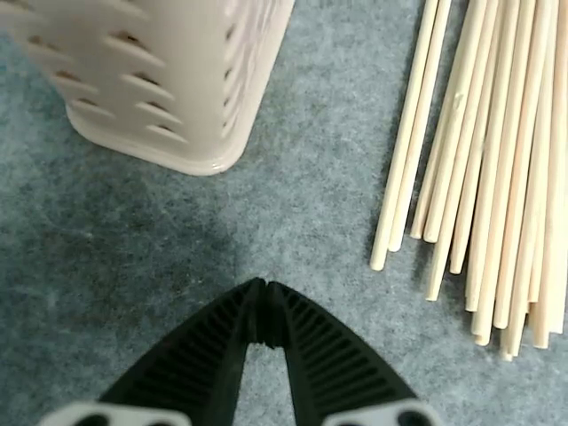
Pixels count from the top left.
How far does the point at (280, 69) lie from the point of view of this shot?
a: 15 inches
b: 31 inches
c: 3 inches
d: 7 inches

d

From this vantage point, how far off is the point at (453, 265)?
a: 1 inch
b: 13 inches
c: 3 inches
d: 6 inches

d

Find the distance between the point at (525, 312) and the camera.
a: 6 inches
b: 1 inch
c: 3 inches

a

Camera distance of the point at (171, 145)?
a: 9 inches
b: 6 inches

b

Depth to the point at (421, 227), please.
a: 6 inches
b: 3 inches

a

